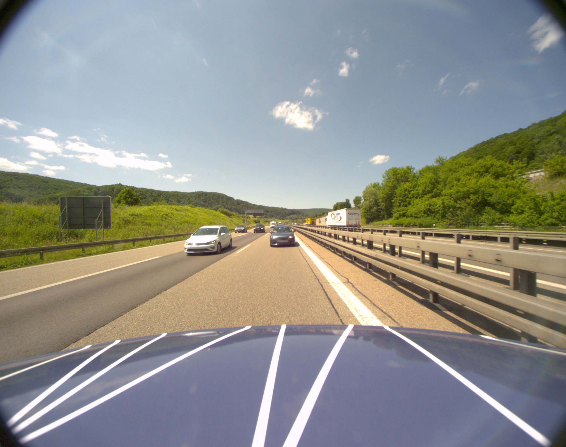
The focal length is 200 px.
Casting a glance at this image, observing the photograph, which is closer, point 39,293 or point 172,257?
point 39,293

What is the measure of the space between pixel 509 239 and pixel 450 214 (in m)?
10.6

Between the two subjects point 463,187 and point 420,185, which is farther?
point 420,185

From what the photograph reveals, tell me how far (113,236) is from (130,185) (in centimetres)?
3201

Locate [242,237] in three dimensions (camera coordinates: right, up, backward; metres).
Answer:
(-5.37, -1.51, -25.62)

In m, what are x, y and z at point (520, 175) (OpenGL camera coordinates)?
(35.00, 7.40, -29.40)

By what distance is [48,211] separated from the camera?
16.2 metres

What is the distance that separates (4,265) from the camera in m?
8.55

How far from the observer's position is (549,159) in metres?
26.2

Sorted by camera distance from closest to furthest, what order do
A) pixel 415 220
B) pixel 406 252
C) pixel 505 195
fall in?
pixel 406 252 < pixel 505 195 < pixel 415 220

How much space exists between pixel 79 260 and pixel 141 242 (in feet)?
19.2

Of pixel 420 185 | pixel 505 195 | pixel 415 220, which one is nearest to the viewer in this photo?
pixel 505 195

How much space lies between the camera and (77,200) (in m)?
14.7

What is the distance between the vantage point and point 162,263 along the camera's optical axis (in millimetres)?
9065

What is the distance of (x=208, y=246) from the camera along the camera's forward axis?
10458 mm

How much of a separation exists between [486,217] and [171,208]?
47208mm

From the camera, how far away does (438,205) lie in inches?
1172

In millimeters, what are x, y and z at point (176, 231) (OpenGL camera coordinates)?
(-14941, -779, -27548)

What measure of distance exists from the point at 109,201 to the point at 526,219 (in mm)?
36387

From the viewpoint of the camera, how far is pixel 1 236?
11.4 metres

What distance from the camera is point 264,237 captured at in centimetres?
2388

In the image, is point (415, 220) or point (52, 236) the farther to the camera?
point (415, 220)

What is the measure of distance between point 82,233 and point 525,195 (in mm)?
43693
